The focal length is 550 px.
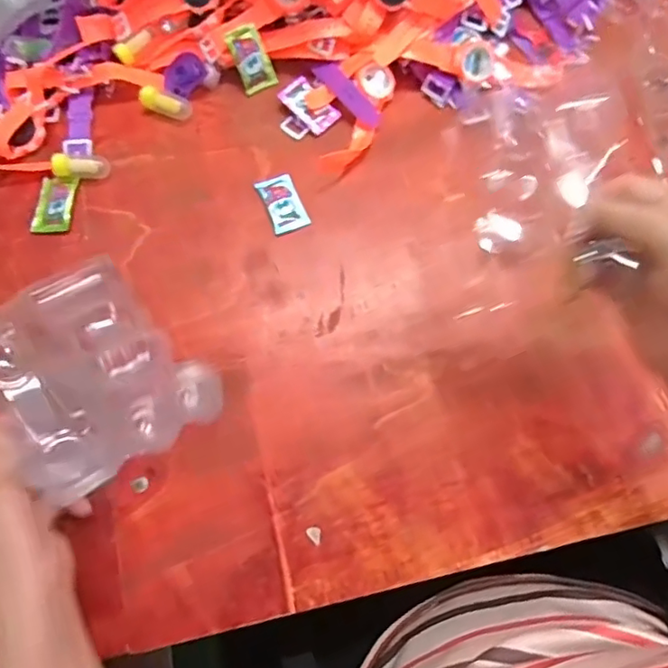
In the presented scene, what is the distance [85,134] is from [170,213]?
11.8 centimetres

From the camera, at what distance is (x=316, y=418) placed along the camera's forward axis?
16.38 inches

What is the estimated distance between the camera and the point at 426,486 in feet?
1.290

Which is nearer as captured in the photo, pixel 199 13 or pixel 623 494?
pixel 623 494

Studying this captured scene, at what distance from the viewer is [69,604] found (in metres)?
0.323

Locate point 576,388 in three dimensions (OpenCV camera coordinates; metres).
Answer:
(0.184, 0.042, 0.415)

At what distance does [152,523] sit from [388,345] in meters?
0.219

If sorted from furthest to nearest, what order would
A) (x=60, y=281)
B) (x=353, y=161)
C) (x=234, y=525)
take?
1. (x=353, y=161)
2. (x=60, y=281)
3. (x=234, y=525)

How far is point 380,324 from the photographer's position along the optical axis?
43.7 cm

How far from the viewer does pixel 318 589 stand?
0.375 metres

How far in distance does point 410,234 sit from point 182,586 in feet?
1.054

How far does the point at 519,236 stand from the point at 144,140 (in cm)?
33.9

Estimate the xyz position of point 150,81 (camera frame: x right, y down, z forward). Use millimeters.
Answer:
(-169, -232, 502)

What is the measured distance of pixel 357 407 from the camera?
0.417 metres

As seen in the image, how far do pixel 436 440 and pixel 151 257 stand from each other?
27.4cm

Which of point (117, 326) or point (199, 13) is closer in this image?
point (117, 326)

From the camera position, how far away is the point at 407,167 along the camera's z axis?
18.99 inches

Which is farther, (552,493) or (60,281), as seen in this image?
(60,281)

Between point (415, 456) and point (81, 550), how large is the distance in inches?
9.68

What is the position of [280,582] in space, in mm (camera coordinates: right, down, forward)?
(-37, 172, 378)

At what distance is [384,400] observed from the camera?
16.42 inches

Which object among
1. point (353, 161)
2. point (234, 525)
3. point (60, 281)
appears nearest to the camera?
point (234, 525)

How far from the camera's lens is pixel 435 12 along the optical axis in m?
0.472
